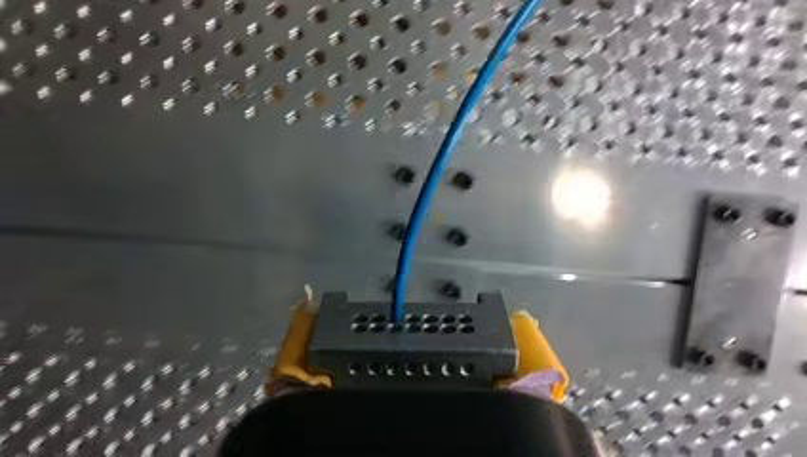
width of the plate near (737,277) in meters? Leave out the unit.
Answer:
0.048
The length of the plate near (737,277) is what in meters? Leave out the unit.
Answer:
0.095
